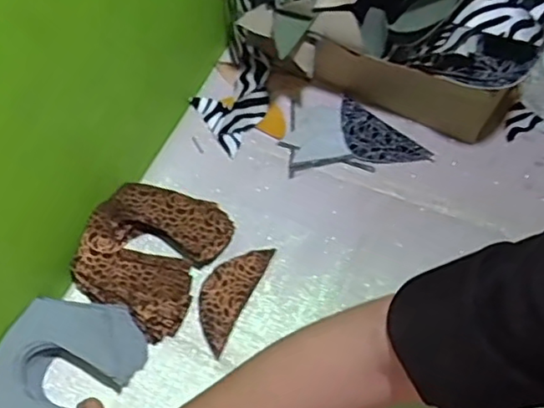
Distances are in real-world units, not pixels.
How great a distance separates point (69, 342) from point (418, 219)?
1.300ft

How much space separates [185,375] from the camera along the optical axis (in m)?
0.64

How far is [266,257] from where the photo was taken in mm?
681

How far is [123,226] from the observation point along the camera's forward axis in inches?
26.95

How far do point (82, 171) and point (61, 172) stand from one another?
3.7 centimetres

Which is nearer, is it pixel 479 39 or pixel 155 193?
pixel 479 39

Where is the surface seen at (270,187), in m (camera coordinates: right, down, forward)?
(-0.002, -0.019, 0.743)

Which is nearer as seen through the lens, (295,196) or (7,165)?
(7,165)

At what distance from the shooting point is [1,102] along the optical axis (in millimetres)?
546

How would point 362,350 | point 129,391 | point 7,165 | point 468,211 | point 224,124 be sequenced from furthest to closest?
1. point 224,124
2. point 468,211
3. point 129,391
4. point 7,165
5. point 362,350

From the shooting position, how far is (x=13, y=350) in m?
0.60

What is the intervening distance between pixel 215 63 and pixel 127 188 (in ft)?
0.77

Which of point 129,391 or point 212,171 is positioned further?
point 212,171

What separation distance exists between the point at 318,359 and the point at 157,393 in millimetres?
276

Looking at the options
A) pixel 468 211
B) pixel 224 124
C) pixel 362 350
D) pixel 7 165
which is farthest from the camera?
pixel 224 124

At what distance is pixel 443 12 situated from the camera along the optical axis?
2.069ft

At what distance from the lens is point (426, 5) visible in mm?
637

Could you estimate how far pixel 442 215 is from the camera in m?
0.71

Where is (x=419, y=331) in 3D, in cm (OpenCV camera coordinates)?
(8.5, 7.4, 36.7)

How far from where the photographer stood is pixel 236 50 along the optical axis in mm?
832

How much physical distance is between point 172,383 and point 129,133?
289mm

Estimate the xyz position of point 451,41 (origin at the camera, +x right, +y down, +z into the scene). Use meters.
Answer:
(0.180, -0.163, 0.640)

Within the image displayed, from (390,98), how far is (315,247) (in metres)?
0.20
